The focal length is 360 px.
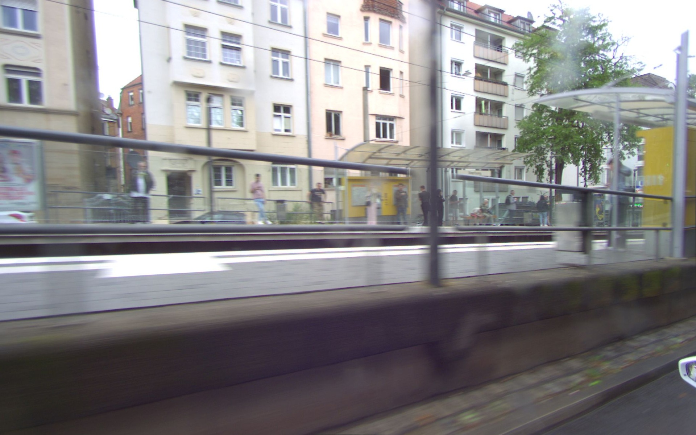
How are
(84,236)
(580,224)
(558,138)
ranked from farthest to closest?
(558,138) > (84,236) > (580,224)

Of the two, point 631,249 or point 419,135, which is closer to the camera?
point 419,135

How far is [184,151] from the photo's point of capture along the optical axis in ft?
65.3

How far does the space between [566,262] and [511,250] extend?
83 cm

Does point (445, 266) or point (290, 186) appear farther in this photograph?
point (290, 186)

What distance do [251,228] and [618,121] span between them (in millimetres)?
8912

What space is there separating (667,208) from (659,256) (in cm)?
82

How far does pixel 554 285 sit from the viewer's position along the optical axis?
3416 millimetres

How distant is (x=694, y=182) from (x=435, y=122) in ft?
19.2

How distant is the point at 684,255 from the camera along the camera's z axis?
5341mm

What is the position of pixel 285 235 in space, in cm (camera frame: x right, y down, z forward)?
(-215, 49, 1179)

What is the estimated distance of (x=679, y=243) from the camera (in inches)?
228

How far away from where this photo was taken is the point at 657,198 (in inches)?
218

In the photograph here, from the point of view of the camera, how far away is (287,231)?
11165 mm

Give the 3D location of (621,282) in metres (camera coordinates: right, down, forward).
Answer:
(3.12, 0.69, 4.11)

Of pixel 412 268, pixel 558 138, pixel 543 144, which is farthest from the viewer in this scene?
pixel 543 144

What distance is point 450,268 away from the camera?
331 centimetres

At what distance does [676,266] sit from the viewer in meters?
4.85

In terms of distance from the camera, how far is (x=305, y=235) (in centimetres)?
1213

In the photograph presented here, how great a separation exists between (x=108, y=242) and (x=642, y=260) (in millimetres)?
11198

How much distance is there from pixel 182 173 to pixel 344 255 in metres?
21.5

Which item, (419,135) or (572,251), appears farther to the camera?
(572,251)

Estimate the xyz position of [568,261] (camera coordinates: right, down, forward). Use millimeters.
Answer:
(2458, 453, 4020)
